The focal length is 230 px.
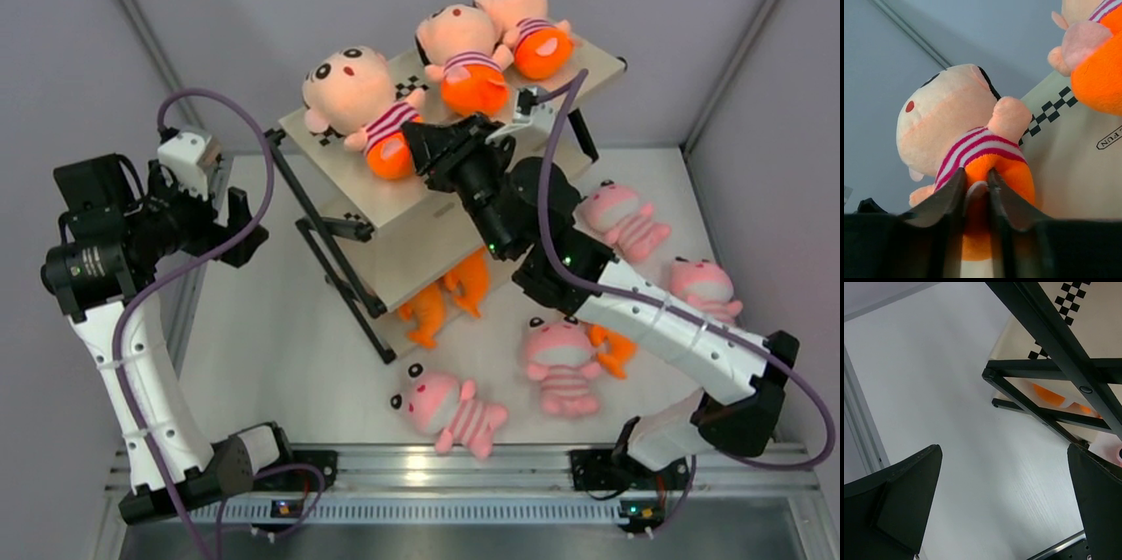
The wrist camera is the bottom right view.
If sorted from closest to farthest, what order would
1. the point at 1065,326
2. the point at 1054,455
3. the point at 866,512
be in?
the point at 866,512
the point at 1065,326
the point at 1054,455

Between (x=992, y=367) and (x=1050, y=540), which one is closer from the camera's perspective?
(x=992, y=367)

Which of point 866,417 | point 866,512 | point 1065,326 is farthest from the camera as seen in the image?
point 866,417

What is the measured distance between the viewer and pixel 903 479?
98mm

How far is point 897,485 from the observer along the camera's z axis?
93mm

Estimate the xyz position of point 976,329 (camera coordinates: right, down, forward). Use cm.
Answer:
(-1.5, -23.2, 57.4)

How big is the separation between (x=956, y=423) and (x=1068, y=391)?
298 mm

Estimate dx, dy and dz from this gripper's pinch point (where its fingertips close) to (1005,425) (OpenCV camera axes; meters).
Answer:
(0.039, -0.008, 0.378)

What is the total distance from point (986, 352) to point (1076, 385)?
387 mm

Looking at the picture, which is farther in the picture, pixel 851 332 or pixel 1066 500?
pixel 851 332

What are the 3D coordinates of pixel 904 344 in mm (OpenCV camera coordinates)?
(-196, -192, 585)

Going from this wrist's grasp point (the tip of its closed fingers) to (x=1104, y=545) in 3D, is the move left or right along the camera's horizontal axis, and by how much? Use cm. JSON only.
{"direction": "right", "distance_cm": 3.7}

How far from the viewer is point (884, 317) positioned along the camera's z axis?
1.980ft

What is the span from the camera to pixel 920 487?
11.7 cm

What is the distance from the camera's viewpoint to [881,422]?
557 millimetres

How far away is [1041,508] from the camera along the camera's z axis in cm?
48.8

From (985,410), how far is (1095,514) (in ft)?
1.463

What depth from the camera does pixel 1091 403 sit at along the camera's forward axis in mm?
228

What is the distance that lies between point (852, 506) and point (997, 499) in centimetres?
46.3

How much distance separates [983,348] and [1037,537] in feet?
1.494

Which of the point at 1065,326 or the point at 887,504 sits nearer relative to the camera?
the point at 887,504

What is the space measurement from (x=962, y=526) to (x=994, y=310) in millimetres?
529

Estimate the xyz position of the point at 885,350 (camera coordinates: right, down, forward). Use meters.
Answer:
(-0.242, -0.177, 0.587)

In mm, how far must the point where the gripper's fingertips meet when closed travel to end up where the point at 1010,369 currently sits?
163

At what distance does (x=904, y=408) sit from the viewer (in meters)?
0.556

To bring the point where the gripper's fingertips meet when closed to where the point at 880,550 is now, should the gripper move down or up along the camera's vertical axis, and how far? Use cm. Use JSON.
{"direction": "down", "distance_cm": 2.7}

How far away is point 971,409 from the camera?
541mm
